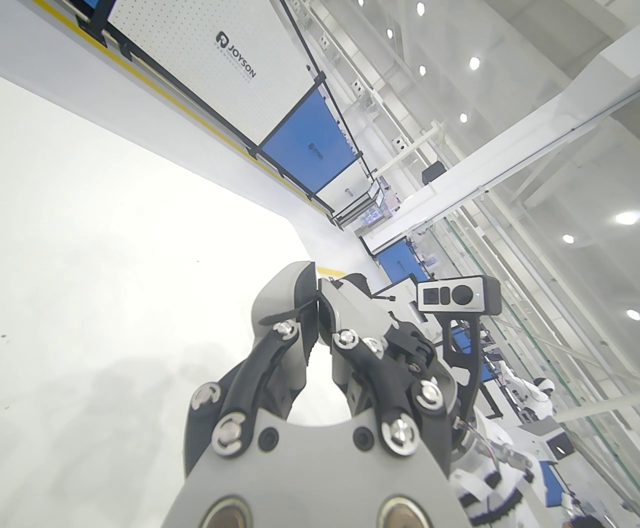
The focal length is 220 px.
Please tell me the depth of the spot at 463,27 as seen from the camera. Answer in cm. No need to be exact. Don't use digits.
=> two hundred seventy-three centimetres
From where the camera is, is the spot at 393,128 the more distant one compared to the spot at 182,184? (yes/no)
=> yes
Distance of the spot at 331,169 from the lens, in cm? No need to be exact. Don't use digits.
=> two hundred twenty-five centimetres
